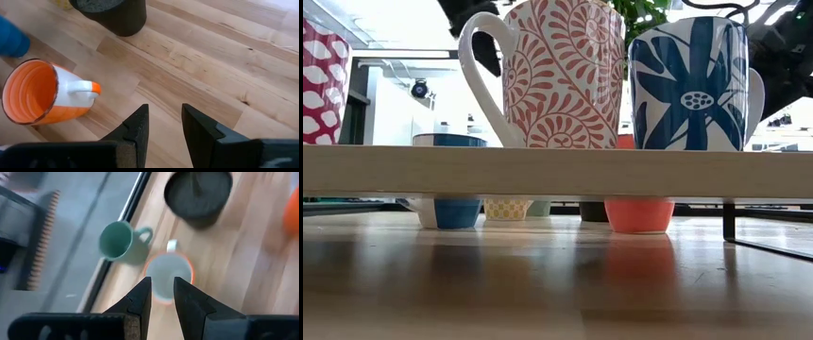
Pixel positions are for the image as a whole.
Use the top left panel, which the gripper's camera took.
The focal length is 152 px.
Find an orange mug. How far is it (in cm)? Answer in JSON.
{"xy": [32, 93], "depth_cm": 23.0}
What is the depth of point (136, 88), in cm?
27.5
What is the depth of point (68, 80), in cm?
20.4
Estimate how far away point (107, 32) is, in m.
0.315
